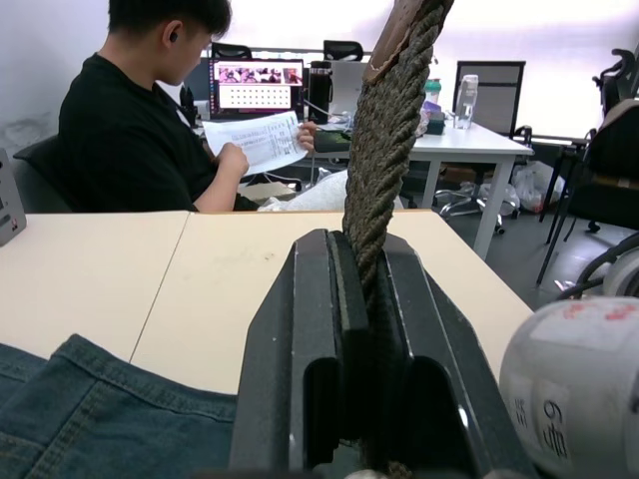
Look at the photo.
I want to know how far the braided belt @ column 389, row 131 is from the camera. (Unit: mm) Roughly is fine.
74 millimeters.

Tell me the distance between the camera and the seated person @ column 131, row 131. (Unit: mm) Roughly is fine.
775 millimeters.

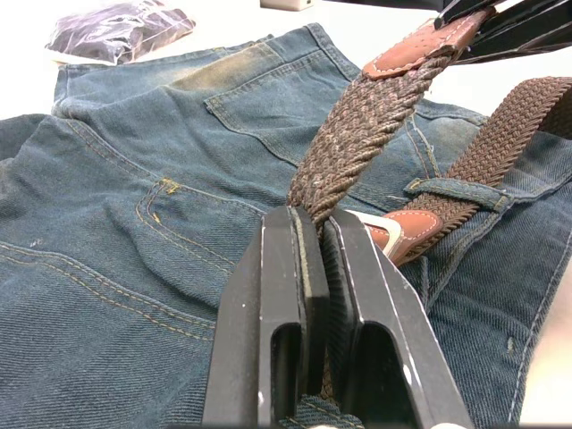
I want to know how far the braided belt @ column 357, row 134 is from the camera. (Unit: mm) Roughly is fine.
93 millimeters.

Tell me the distance between the camera and point column 127, row 108. (Unit: mm) Roughly is fine.
288 millimeters.

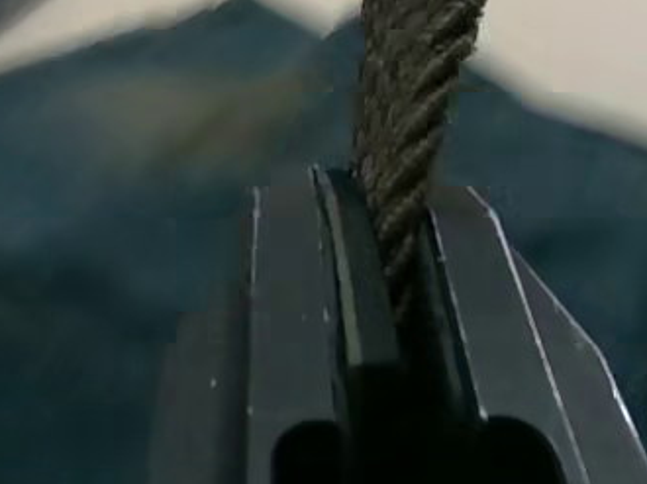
I want to know how far the strap @ column 430, row 30 is from the camera. (Unit: mm) Roughly is fine.
71 millimeters.

Tell me the distance between the camera and point column 595, row 155. (Unit: mm) Roughly is fine.
364 millimeters.

